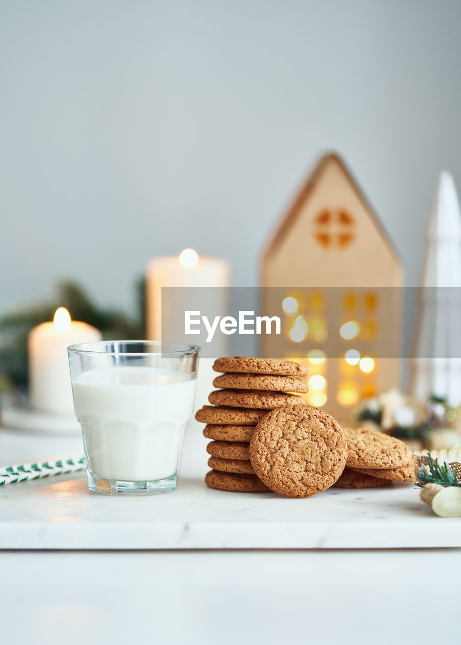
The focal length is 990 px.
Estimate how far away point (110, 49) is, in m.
1.14
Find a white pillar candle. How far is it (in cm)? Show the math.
Position in the image: (191, 279)
Edge pixels: (182, 252), (207, 404)
Apparent size = sqrt((207 - 182)**2 + (404 - 252)**2) = 154 px
True size ~ 14.0 cm
Depth = focal length * true size / apparent size = 990 * 14.0 / 154 = 90.0 cm
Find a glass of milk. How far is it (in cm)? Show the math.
Position in the image: (133, 411)
Edge pixels: (131, 492), (135, 340)
Apparent size = sqrt((135 - 131)**2 + (492 - 340)**2) = 152 px
True size ~ 9.0 cm
Depth = focal length * true size / apparent size = 990 * 9.0 / 152 = 58.6 cm
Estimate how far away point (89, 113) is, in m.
1.14
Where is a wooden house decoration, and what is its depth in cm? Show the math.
Position in the image: (334, 292)
Edge pixels: (322, 158), (349, 415)
Apparent size = sqrt((349 - 322)**2 + (415 - 158)**2) = 258 px
True size ~ 25.9 cm
Depth = focal length * true size / apparent size = 990 * 25.9 / 258 = 99.4 cm
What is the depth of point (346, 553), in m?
0.55
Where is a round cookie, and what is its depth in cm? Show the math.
Position in the image: (297, 450)
Edge pixels: (250, 449), (347, 453)
Apparent size = sqrt((347 - 250)**2 + (453 - 449)**2) = 97 px
True size ~ 5.6 cm
Depth = focal length * true size / apparent size = 990 * 5.6 / 97 = 57.2 cm
